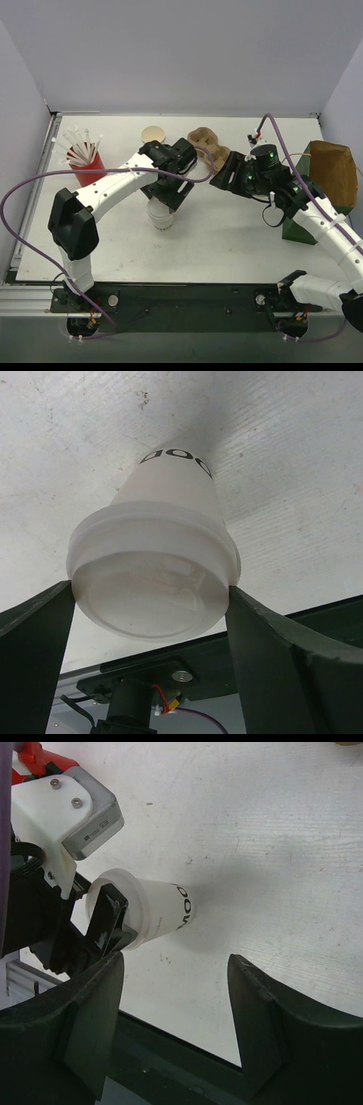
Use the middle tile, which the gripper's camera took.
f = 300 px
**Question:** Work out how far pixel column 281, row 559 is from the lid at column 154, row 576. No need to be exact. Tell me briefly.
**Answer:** ~8 in

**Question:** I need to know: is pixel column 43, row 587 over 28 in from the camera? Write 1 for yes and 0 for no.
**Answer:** 0

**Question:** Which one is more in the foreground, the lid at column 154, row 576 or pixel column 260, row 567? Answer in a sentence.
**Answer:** The lid at column 154, row 576 is nearer.

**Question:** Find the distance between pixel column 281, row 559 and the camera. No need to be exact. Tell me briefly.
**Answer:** 12 in from the camera.

